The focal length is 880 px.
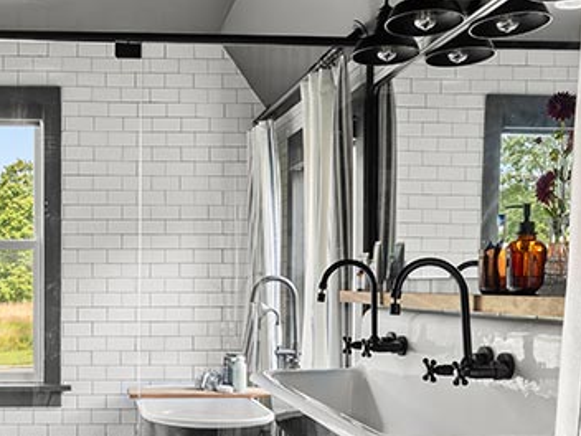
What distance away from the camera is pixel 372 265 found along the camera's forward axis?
125 inches

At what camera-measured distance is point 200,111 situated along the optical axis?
3.34 metres

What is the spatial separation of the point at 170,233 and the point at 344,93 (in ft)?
2.63

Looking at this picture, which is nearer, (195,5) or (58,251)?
(58,251)

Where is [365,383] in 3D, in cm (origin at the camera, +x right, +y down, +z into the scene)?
(24, 54, 290)

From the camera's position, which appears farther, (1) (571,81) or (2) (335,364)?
(2) (335,364)

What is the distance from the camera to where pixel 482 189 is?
2.49 meters

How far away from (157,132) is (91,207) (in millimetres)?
373

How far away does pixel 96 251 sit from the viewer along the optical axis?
3.17 meters

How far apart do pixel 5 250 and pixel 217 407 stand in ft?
3.18

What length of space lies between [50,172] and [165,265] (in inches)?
21.4

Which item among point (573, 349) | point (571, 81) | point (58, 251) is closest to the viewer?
point (573, 349)

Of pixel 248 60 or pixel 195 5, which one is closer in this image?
pixel 248 60

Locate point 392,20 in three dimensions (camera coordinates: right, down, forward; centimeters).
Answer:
(27, -54, 262)

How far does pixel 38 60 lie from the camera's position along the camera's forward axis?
3.16 metres

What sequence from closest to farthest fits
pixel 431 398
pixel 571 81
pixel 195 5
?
pixel 571 81 → pixel 431 398 → pixel 195 5

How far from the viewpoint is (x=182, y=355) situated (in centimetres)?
323

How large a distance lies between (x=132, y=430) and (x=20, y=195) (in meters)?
0.96

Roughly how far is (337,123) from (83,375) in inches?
51.5

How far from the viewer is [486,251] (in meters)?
2.40

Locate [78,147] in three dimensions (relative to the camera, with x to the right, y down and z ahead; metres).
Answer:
(-0.77, -0.26, 3.15)

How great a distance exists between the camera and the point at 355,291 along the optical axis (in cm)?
316

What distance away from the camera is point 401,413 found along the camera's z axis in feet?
8.80
